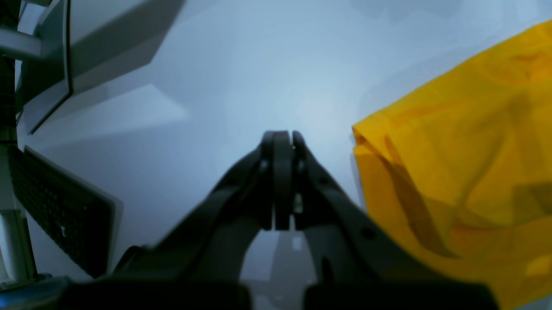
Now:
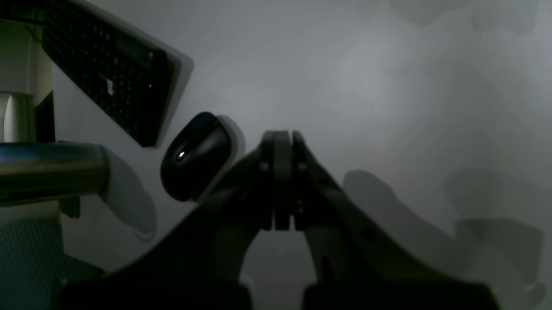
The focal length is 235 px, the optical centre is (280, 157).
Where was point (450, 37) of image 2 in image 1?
hidden
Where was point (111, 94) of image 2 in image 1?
[65, 237]
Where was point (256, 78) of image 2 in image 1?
[162, 215]
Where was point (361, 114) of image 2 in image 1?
hidden
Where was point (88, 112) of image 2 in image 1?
[54, 247]
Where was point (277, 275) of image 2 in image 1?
out of view
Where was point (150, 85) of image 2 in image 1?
[90, 231]
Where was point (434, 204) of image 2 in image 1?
[280, 301]
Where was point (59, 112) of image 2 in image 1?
[32, 247]
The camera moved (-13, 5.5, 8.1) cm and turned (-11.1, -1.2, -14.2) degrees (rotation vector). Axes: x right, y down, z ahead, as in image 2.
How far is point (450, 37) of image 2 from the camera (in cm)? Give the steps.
Same point in image 1: hidden, so can't triangulate
Estimated depth ≈ 15.2 cm
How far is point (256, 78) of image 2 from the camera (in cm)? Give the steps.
Same point in image 1: (162, 215)
Lens distortion: small
Without the rotation = (162, 215) rotated by (11.1, 1.2, 14.2) degrees = (165, 139)
Parallax in x = 165 - 256 = -91 px
Pixels from centre = 165 - 280 = -115 px
Depth = (focal length × move right - pixels from centre × move ahead) / parallax = (235 × (-13) - (-115) × 8.1) / (-91) = (-3055 - (-931.5)) / (-91) = -2123.5 / (-91) = 23.3 cm
